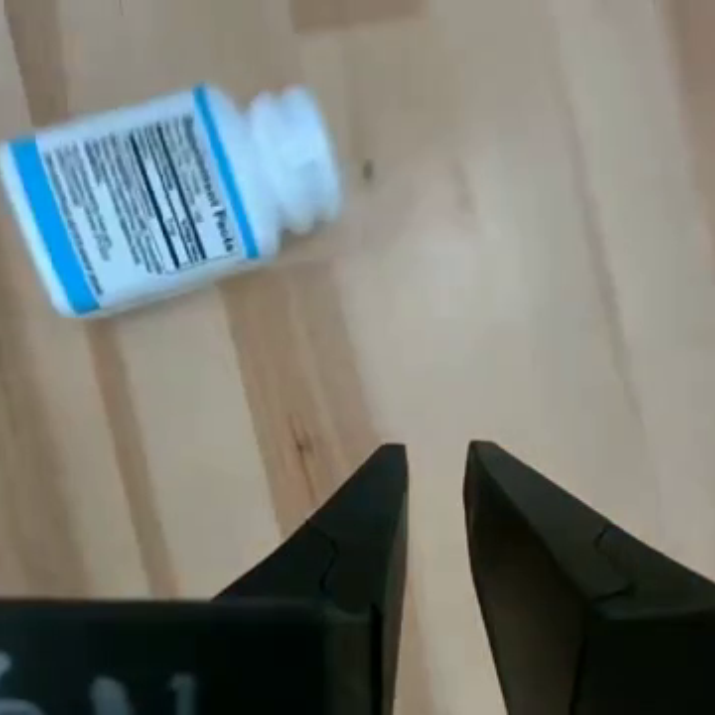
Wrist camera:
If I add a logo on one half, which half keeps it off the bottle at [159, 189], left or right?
right
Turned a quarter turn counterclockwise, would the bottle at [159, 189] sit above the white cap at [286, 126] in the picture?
no
